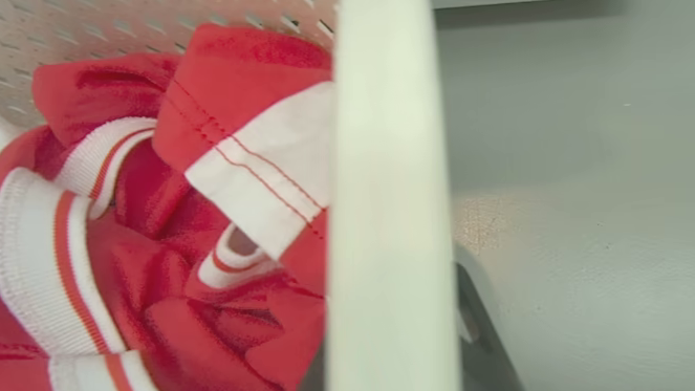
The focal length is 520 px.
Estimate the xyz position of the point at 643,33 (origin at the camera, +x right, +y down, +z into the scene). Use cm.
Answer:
(13.5, -7.5, 22.8)

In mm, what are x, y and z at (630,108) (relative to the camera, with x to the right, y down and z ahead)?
(127, -40, 222)

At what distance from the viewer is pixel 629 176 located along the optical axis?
21.5 cm

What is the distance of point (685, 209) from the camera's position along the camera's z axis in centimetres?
20.3

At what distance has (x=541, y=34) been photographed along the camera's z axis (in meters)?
0.245

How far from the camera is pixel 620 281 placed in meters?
0.205

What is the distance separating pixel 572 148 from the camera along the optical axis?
227 mm

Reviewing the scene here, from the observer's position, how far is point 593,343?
20.3 centimetres

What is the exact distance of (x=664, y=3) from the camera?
0.228m

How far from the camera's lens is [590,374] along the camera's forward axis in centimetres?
20.0

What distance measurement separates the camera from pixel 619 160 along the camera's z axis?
0.717 ft
